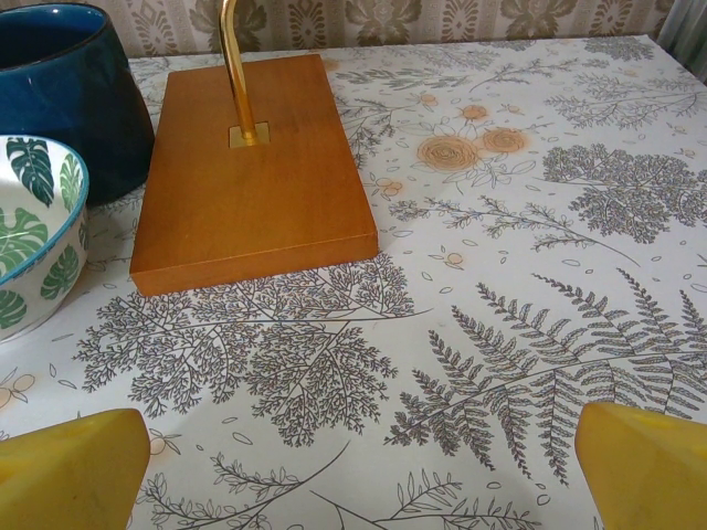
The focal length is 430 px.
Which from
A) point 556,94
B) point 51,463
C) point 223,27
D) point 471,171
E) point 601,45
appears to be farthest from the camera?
point 601,45

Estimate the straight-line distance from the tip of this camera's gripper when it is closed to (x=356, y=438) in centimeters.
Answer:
7.9

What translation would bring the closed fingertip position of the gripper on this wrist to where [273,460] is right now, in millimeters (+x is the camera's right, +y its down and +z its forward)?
(-33, 38, 68)

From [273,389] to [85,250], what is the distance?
0.105 m

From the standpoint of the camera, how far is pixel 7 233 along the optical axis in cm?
22.5

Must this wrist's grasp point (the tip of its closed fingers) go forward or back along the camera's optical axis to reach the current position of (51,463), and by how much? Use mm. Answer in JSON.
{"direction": "back", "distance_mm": 25}

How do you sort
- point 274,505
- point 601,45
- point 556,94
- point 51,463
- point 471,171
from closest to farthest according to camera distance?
point 51,463
point 274,505
point 471,171
point 556,94
point 601,45

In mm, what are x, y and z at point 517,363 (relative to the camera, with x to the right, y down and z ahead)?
(69, 43, 184)

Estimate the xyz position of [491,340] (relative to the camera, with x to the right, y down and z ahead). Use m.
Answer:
(0.060, 0.034, 0.192)

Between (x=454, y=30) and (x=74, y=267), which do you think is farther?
(x=454, y=30)

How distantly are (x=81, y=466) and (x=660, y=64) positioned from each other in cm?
46.3

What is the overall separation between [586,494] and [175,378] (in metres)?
0.166

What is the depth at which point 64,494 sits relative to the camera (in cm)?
6.9

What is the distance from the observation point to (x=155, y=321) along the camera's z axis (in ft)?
0.670

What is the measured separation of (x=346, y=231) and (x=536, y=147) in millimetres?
157

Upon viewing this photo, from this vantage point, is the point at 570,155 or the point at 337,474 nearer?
the point at 337,474

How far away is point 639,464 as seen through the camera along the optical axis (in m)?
0.075

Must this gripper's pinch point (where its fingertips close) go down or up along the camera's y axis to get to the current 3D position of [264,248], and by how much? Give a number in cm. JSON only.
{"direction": "up", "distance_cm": 4.3}

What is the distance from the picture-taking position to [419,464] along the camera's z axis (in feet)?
0.522

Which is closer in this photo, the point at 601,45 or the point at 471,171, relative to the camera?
the point at 471,171

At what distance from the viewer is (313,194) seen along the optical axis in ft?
0.769

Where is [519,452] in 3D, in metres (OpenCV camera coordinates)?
(0.061, 0.070, 0.161)

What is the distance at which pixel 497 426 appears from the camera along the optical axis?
16.7cm

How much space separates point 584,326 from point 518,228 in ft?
0.216

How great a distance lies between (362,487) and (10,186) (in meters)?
0.227

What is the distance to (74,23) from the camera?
0.249 m

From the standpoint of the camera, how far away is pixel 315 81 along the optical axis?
316mm
